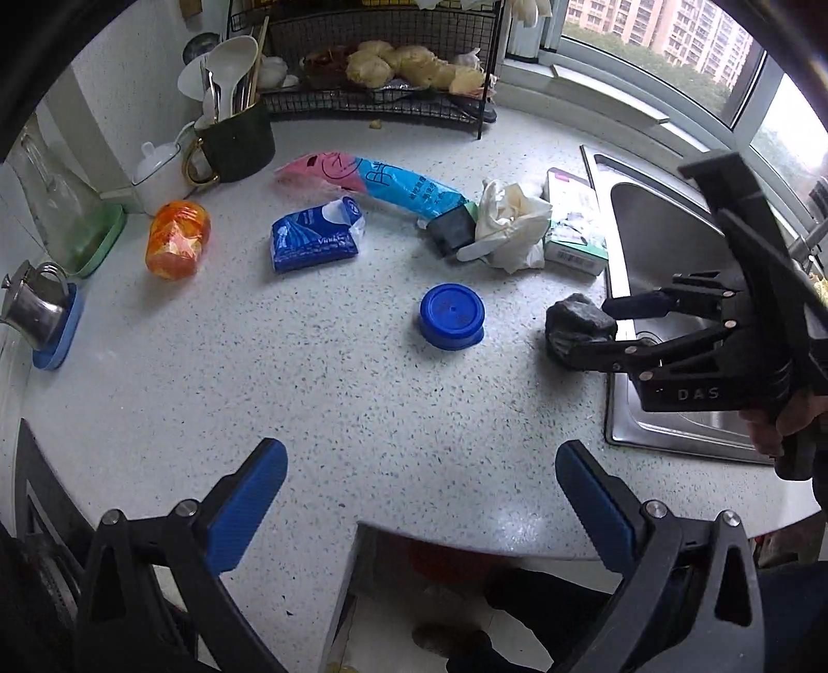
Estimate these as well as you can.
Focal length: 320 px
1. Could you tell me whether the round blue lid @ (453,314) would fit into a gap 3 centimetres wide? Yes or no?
no
